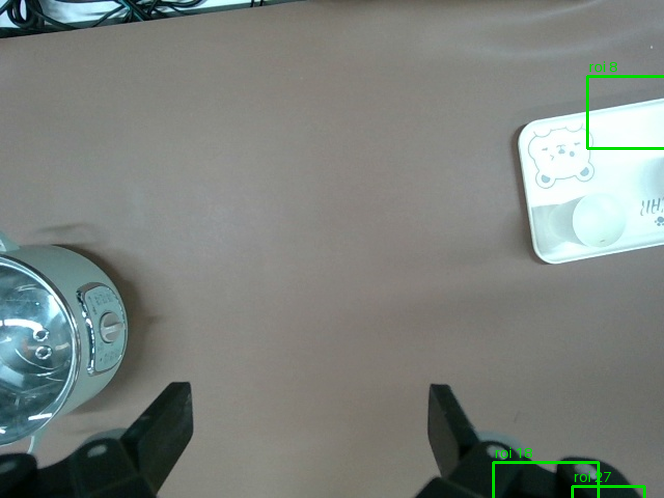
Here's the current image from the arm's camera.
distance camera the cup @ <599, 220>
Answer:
approximately 54.3 cm
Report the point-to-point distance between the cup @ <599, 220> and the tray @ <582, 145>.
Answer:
approximately 14.4 cm
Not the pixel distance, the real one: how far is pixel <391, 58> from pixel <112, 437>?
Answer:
approximately 62.4 cm
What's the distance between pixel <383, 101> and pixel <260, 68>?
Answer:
approximately 19.2 cm
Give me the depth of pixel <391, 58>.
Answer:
approximately 60.9 cm
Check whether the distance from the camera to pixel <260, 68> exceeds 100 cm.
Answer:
no
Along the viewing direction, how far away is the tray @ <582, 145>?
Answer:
approximately 61.6 cm
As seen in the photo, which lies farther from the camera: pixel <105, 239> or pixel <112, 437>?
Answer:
pixel <105, 239>
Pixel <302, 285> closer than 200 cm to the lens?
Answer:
yes
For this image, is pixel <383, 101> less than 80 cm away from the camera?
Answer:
yes
